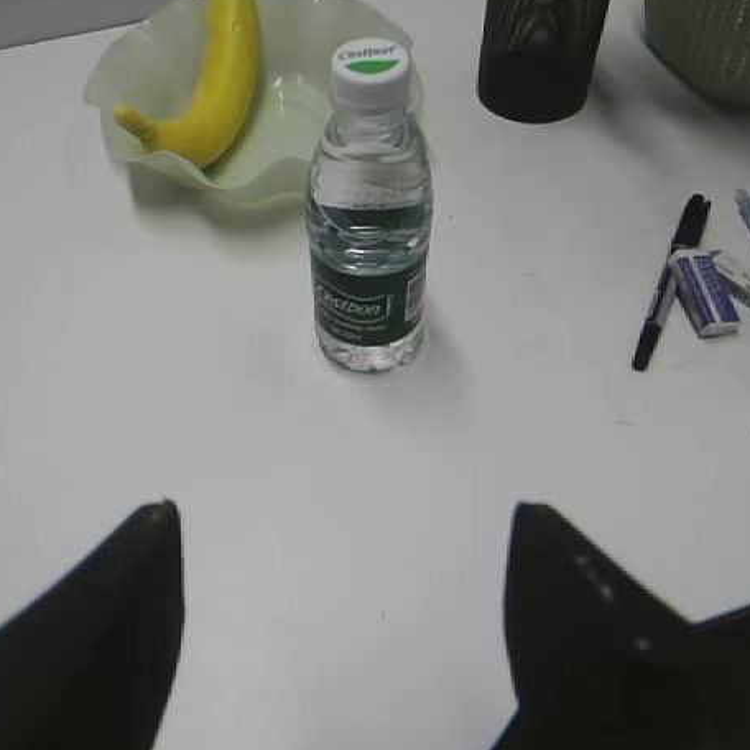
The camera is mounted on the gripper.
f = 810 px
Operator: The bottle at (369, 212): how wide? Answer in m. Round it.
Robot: Somewhere near 0.05 metres.
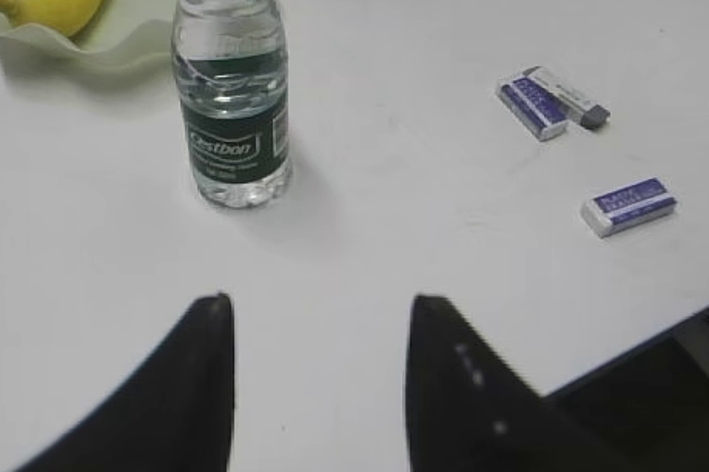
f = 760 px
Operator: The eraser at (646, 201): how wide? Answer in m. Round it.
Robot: Somewhere near 0.02 metres.
